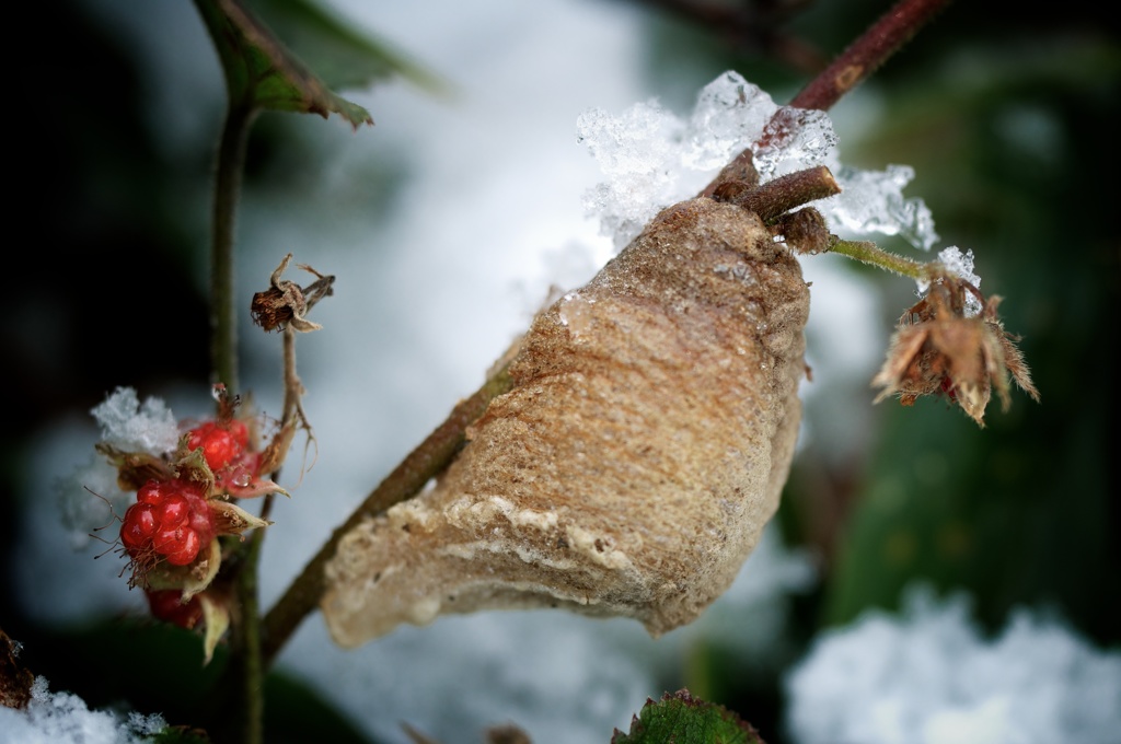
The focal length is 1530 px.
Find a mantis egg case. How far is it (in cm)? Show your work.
Location: (608, 446)
Edges: (342, 644), (799, 271)
Span in the image = √((799 − 342)² + (644 − 271)²) = 590 px
True span ≈ 3.9 cm
Depth = focal length × true span / span in the image = 1530 × 3.9 / 590 = 10.1 cm
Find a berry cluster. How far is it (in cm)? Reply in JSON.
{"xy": [168, 522], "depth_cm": 10.4}
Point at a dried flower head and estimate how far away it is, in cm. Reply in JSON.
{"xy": [952, 352], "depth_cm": 9.5}
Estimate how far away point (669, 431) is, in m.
0.100
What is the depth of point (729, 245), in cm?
10.1
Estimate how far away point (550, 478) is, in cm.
10.1
